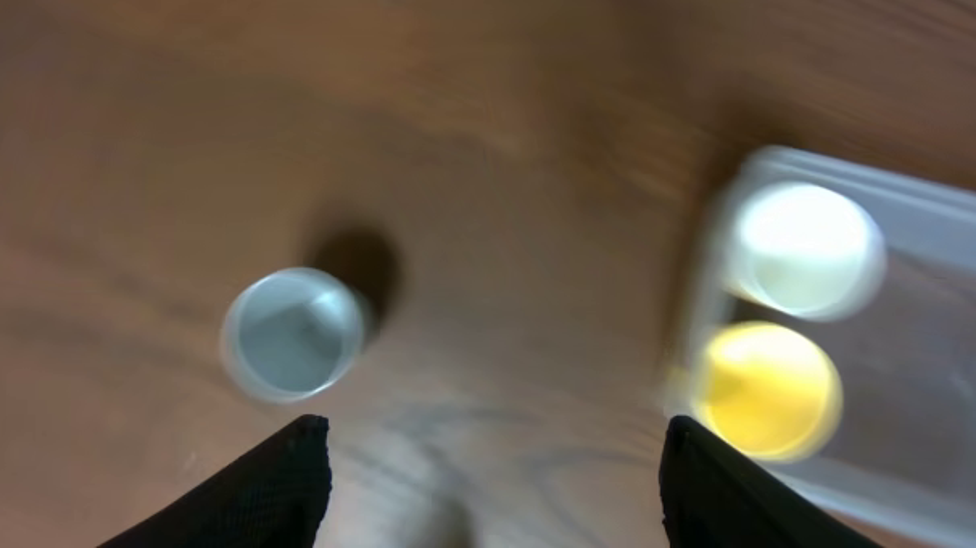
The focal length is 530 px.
[request] How far is the white cup near 802,266 from me, looking through this camera?
[reply] Depth: 32 centimeters.
[request] How distant is the yellow cup near 767,395 from the gripper fingertips?
[reply] 28 centimeters, roughly.
[request] How far laterally do the gripper fingers have to travel to be aligned with the white cup near 802,266?
[reply] Close to 19 centimeters right.
